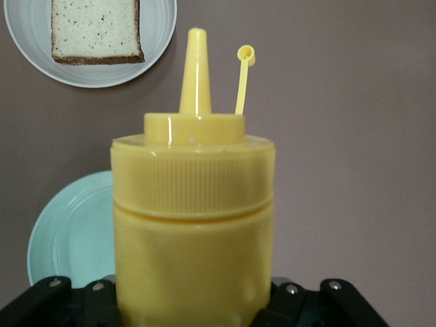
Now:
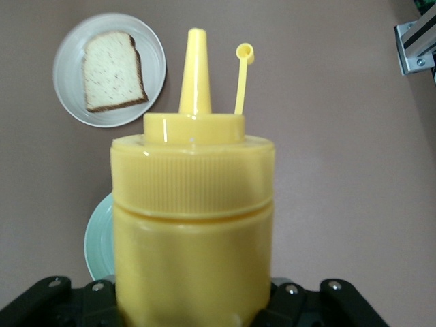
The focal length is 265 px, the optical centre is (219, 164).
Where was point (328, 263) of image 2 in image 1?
hidden
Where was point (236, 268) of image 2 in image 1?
moved
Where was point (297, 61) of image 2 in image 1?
[337, 46]
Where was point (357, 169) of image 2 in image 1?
[387, 185]
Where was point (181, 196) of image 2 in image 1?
moved
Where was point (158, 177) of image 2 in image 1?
moved
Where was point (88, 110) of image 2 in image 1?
[54, 57]
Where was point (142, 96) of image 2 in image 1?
[137, 52]
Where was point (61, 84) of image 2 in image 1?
[14, 12]
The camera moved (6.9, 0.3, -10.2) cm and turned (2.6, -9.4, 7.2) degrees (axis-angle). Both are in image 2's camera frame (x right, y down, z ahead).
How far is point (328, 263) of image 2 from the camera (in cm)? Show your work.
In image 1: hidden, so can't triangulate
Depth ≈ 41.0 cm
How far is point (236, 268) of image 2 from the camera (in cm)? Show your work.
In image 1: it moved, so can't triangulate
Depth ≈ 8.8 cm
